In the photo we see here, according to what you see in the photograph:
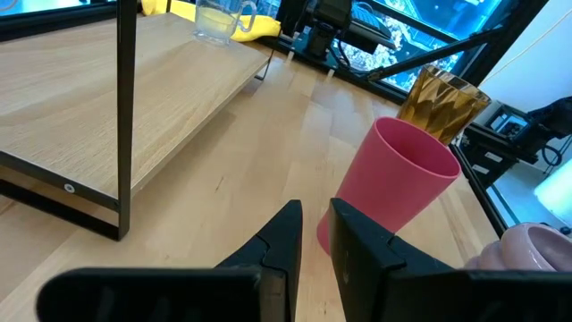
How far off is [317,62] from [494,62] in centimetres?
40.1

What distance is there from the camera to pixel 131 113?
0.156m

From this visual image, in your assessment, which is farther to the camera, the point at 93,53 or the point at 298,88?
the point at 298,88

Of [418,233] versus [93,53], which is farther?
[418,233]

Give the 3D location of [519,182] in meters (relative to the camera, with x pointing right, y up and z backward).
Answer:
(2.435, -0.196, -3.013)

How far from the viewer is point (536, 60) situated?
2791 mm

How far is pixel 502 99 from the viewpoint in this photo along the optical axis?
3058mm

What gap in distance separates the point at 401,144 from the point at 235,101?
0.285m

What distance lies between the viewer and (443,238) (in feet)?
1.246

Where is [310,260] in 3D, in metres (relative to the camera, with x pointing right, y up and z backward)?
(0.021, -0.092, -0.276)

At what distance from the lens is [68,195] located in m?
0.218

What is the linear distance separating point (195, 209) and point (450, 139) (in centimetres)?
32.5

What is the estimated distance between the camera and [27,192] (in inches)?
8.49

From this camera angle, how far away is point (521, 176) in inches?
125.31

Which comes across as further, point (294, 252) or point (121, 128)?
point (121, 128)

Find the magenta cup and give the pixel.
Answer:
[392, 187]

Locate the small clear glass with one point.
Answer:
[217,21]

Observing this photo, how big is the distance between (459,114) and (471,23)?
1.746 ft

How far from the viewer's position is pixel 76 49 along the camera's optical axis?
0.316m
